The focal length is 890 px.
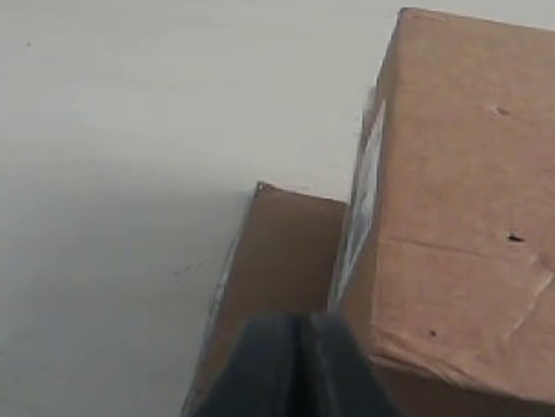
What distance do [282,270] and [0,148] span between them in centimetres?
15.7

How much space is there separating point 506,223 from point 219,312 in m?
0.146

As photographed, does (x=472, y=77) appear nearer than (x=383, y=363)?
No

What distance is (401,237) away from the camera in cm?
25.0

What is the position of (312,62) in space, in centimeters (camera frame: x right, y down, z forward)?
(2.1, -8.8, 53.4)

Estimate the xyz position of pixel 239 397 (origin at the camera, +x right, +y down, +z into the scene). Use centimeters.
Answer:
(-0.4, 1.9, 9.3)

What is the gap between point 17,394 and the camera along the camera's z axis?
0.331 meters

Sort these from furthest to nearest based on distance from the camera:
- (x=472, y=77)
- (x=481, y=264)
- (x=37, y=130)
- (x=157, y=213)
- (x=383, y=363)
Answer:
(x=37, y=130) → (x=157, y=213) → (x=472, y=77) → (x=481, y=264) → (x=383, y=363)

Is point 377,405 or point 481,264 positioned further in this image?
point 481,264

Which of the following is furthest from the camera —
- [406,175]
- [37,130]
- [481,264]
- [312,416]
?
[37,130]

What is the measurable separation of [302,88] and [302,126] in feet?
0.125

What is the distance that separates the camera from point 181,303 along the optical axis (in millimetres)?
372

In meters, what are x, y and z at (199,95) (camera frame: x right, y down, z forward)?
(-0.043, -0.063, 0.494)

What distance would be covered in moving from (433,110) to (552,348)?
0.344ft

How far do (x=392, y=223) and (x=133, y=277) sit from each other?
0.159 metres

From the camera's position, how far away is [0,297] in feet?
1.200

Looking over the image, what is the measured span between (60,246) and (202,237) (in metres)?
0.061

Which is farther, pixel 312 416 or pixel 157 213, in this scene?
pixel 157 213

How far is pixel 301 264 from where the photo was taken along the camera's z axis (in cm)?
39.2

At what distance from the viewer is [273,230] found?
407mm

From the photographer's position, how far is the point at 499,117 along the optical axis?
303mm

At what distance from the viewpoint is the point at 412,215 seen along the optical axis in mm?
258

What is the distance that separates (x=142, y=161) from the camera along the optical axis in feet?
1.454
